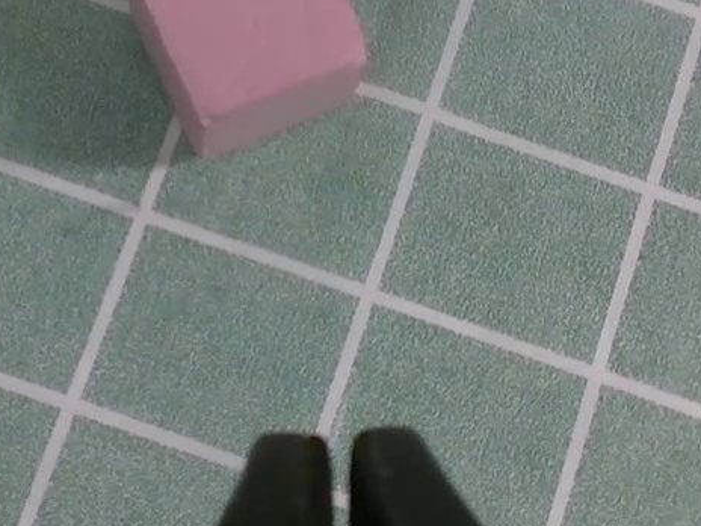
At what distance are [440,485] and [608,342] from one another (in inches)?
7.50

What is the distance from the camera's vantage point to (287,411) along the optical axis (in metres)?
0.279

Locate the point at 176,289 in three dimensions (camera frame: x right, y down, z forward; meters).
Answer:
(-0.036, 0.005, 0.281)

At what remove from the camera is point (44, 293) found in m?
0.278

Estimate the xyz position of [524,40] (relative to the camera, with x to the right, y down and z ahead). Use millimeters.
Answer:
(38, -48, 297)

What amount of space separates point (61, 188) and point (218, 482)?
69mm

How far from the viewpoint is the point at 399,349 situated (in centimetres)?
28.4

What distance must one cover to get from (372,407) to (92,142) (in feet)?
0.262

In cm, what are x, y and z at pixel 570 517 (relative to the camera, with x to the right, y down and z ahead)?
(4.4, 5.1, 28.3)

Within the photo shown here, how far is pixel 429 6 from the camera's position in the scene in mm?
296

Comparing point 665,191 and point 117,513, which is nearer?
point 117,513

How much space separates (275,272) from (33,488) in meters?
0.065

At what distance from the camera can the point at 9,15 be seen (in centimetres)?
28.6

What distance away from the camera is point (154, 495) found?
0.271 m

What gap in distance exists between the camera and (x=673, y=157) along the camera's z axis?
297 mm

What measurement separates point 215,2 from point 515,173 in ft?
0.256

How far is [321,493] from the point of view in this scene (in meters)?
0.104

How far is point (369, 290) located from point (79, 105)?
0.238 ft

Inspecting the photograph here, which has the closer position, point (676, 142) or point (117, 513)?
point (117, 513)

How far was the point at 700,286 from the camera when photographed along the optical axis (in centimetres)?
29.3

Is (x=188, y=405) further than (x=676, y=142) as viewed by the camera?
No
